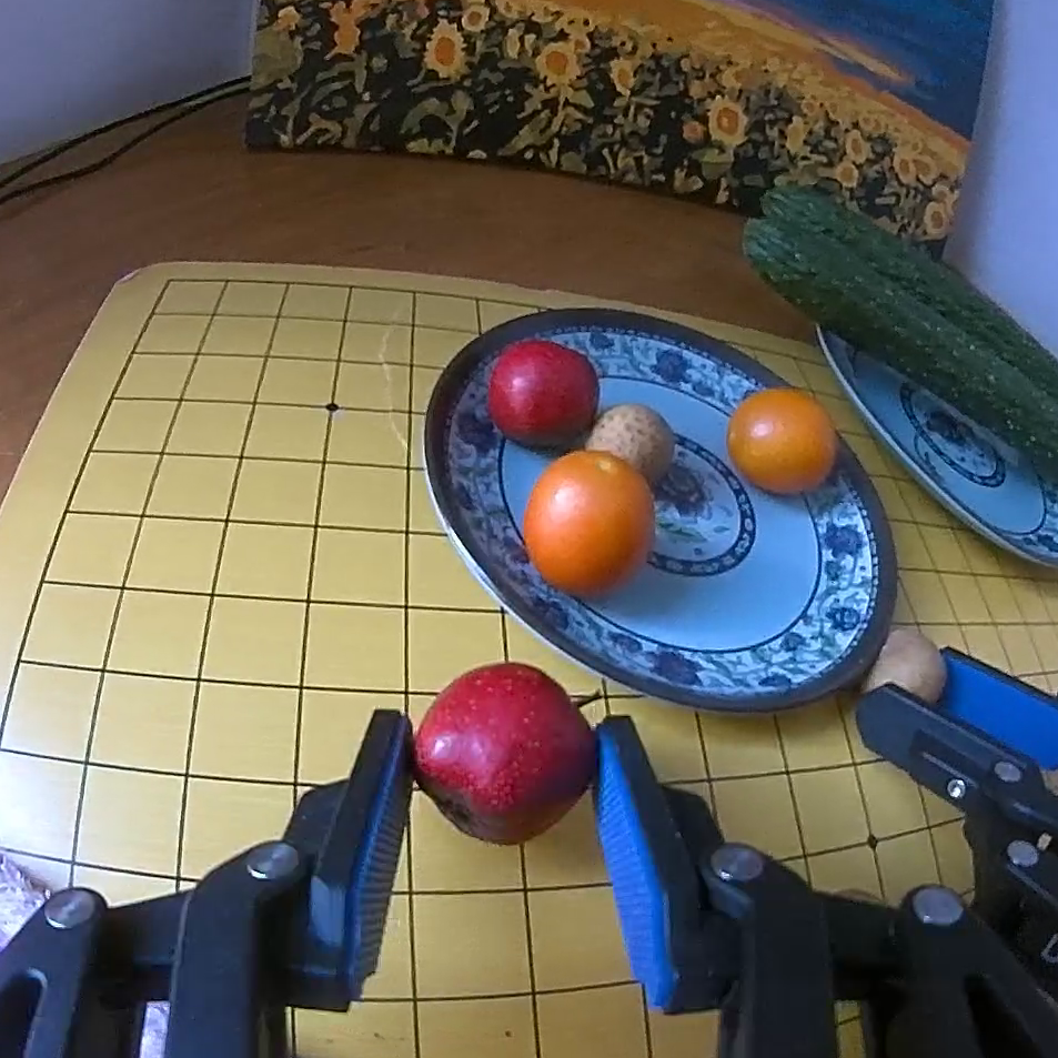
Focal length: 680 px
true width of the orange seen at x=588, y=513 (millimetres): 30
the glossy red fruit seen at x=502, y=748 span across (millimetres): 29
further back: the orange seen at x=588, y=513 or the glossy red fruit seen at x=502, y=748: orange
